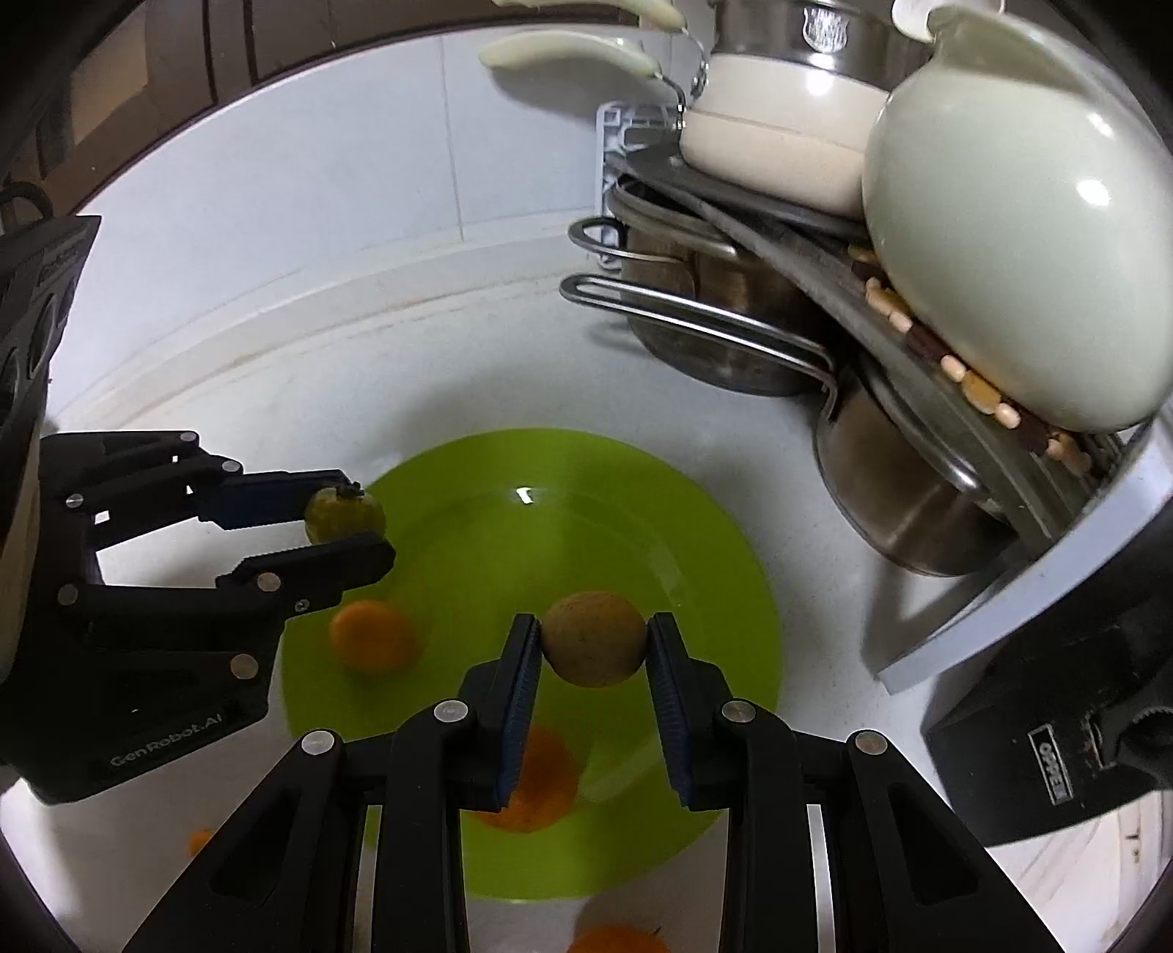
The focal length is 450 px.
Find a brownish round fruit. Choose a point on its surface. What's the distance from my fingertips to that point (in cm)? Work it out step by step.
Where the fingertips would meet: pixel (597, 628), depth ≈ 12.9 cm
Brownish round fruit: pixel (592, 633), depth ≈ 10.6 cm
Ahead = object depth − fingertip depth = 10.6 − 12.9 = -2.3 cm
Right of the fingertips ≈ -0.1 cm
Down from the fingertips ≈ -0.5 cm
Straight-line distance = √(ahead² + right² + down²) = √((-2.3)² + (-0.1)² + (-0.5)²) = 2.4 cm
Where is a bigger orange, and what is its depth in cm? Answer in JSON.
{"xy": [543, 795], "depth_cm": 12.4}
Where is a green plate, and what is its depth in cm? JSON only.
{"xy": [503, 524], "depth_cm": 22.2}
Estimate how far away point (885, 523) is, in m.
0.206
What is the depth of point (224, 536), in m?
0.218
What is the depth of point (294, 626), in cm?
17.0
